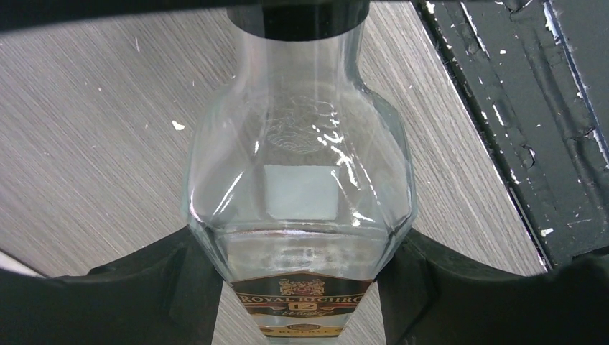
The point at x=196, y=111 has a depth from the camera of 24cm.
The distance from the camera to the point at x=412, y=121 is 23cm.
Relative to the point at x=416, y=309, the point at x=85, y=27 is further back by 15cm.
Along the camera's viewing axis, the point at x=429, y=320 is 7cm out.
Straight-line distance, the point at x=74, y=57 to the point at x=412, y=121: 26cm.
The z-distance from the camera to the point at x=531, y=133 is 22cm.
